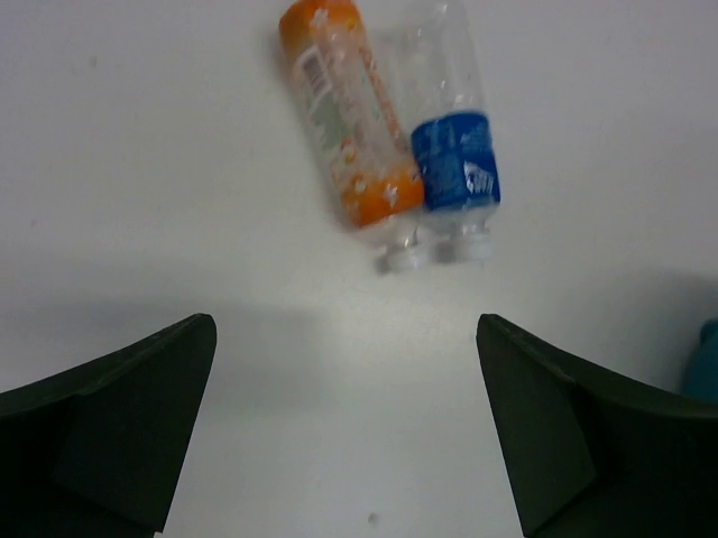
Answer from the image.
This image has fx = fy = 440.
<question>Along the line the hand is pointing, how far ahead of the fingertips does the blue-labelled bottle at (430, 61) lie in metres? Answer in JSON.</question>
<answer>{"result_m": 0.293}</answer>
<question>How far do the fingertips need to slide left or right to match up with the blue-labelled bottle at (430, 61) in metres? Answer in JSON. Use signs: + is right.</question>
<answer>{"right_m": 0.064}</answer>
